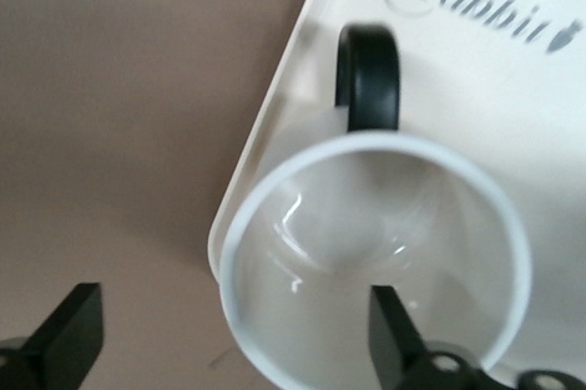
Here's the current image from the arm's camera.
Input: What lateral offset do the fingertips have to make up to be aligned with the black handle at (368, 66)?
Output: Right by 0.042m.
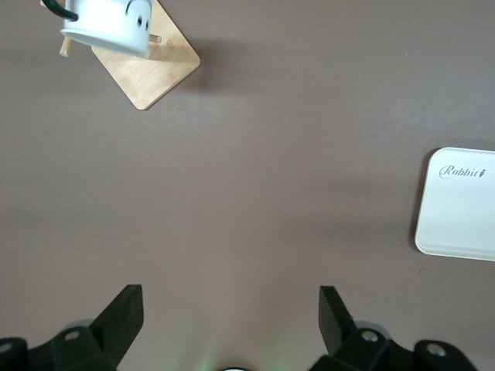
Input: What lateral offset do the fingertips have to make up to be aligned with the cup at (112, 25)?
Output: Left by 0.133m.
